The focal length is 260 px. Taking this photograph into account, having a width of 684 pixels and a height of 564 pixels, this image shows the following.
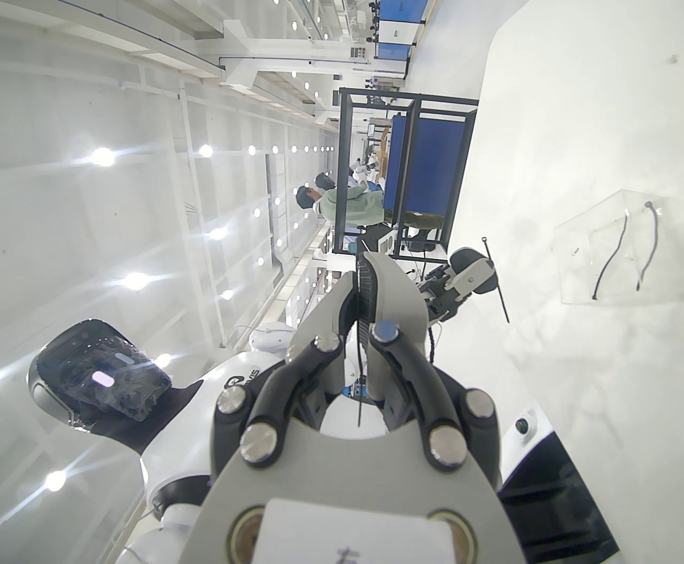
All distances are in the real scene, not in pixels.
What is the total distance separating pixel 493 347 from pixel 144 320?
4163 mm

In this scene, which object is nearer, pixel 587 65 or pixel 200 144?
pixel 587 65

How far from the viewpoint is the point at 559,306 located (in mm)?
322

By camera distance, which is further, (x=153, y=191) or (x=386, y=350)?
(x=153, y=191)

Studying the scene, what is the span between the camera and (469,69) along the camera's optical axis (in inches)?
96.45

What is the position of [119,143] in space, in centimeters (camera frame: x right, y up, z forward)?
(-278.2, 155.0, 286.9)

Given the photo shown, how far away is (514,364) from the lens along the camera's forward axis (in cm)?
40.8

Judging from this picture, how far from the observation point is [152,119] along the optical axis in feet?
10.539

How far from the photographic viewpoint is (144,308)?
133.24 inches

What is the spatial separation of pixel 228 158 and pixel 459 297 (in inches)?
216.13

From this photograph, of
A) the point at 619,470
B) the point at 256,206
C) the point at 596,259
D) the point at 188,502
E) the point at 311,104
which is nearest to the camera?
the point at 619,470

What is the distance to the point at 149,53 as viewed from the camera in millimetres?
2831

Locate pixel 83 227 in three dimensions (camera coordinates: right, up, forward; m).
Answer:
(-2.951, 0.486, 2.601)

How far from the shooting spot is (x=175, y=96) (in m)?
3.471

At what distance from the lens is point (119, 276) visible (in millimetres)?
3029

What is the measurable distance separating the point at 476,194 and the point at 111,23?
4.039 metres

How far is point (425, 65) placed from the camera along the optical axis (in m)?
4.291

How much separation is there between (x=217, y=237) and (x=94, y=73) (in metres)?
2.703

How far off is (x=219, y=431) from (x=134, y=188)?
13.893ft

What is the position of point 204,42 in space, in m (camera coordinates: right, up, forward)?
(-2.450, 3.888, 4.009)

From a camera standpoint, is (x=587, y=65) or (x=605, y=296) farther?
(x=587, y=65)

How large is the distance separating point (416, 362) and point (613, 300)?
0.989ft

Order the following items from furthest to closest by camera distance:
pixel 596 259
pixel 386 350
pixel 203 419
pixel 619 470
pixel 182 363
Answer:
pixel 182 363, pixel 203 419, pixel 596 259, pixel 619 470, pixel 386 350
